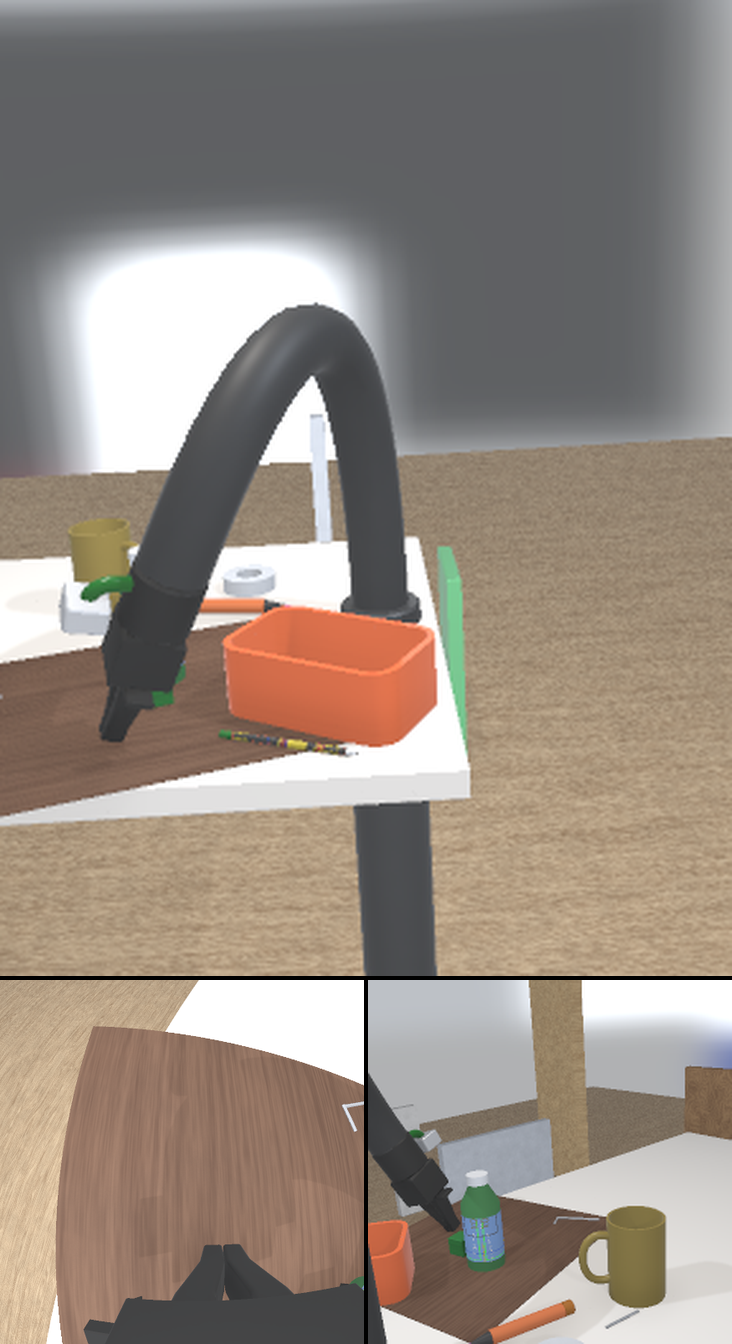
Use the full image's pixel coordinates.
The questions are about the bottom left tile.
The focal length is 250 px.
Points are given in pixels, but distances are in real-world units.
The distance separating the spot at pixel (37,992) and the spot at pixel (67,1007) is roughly 34.5 centimeters.
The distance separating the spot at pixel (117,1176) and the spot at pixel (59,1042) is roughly 133.3 centimeters.
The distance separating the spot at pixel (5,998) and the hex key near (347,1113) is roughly 198.9 centimeters.
